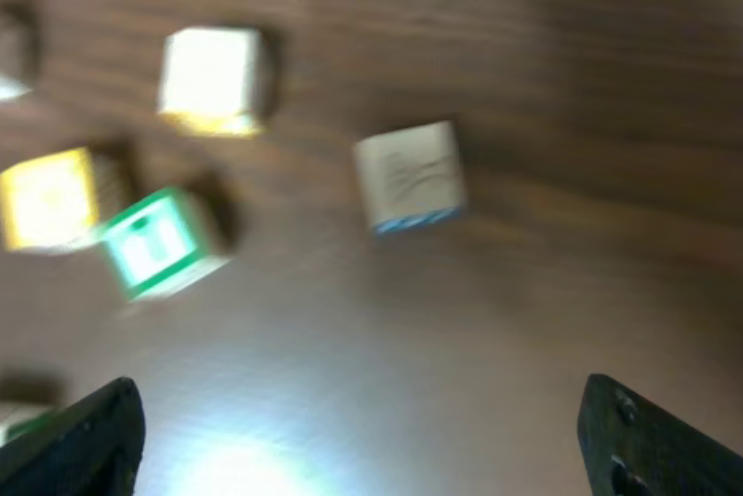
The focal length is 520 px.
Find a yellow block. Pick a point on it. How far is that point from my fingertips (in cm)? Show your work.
Where the fingertips would meet: at (350, 423), depth ≈ 9.5 cm
Yellow block: at (47, 201), depth ≈ 18.7 cm
Ahead = object depth - fingertip depth = 18.7 - 9.5 = 9.2 cm
Right of the fingertips ≈ -10.9 cm
Down from the fingertips ≈ -4.6 cm
Distance = √(ahead² + right² + down²) = √(9.2² + (-10.9)² + (-4.6)²) = 15.0 cm
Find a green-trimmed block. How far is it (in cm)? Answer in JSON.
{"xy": [161, 239], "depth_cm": 18.2}
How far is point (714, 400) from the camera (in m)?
0.194
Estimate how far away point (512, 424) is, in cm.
19.8
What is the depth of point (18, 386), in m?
0.212
